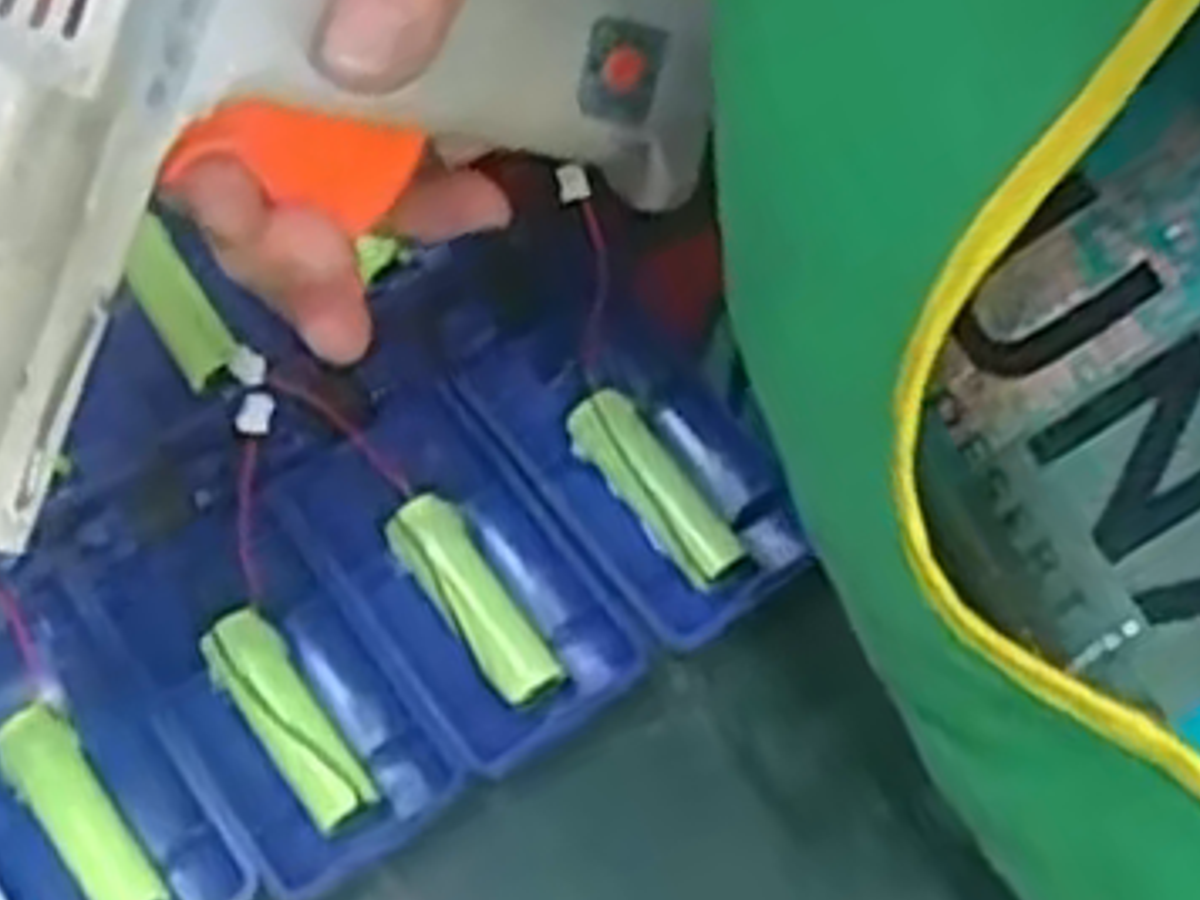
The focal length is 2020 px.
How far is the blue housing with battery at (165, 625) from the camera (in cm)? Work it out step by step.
Edge pixels: (115, 490), (382, 856)
Physical size ≈ 9.8 cm
Size in the image = √((382 - 115)² + (856 - 490)²) = 453 px
Depth = focal length × physical size / size in the image = 2020 × 9.8 / 453 = 43.7 cm
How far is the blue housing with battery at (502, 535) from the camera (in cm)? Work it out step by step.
Edge pixels: (327, 443), (566, 735)
Physical size ≈ 8.3 cm
Size in the image = √((566 - 327)² + (735 - 443)²) = 377 px
Depth = focal length × physical size / size in the image = 2020 × 8.3 / 377 = 44.5 cm
